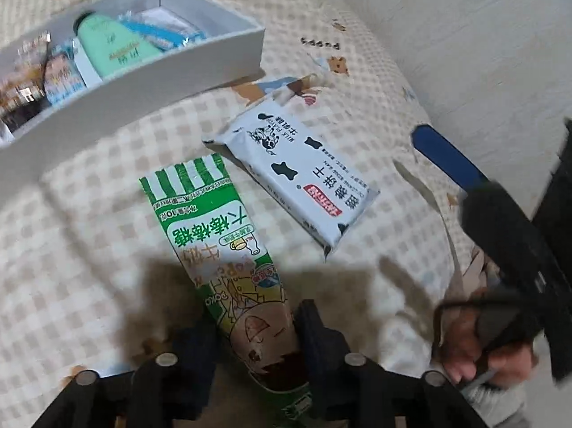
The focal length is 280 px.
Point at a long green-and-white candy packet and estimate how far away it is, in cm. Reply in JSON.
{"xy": [217, 248], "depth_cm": 11.4}
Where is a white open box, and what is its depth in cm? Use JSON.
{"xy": [159, 65], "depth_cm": 11.9}
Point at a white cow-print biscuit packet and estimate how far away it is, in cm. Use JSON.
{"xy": [298, 176], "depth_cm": 13.6}
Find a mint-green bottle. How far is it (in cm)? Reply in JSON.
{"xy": [110, 45], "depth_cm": 14.9}
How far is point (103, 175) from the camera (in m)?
0.126
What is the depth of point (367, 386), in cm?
6.5
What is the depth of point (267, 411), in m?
0.104
